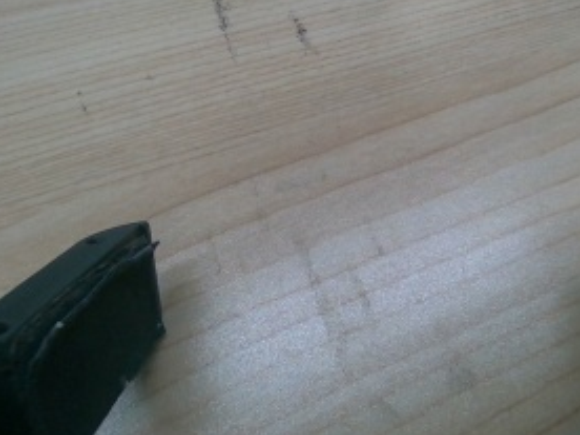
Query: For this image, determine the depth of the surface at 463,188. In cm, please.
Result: 10.9 cm
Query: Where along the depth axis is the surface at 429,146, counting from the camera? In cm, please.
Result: 11.5 cm
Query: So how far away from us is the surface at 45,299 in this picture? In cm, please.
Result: 6.3 cm
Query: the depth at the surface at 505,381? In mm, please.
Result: 90 mm
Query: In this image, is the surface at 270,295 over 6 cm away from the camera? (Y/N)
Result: Y
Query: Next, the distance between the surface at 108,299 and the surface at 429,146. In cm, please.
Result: 8.3 cm
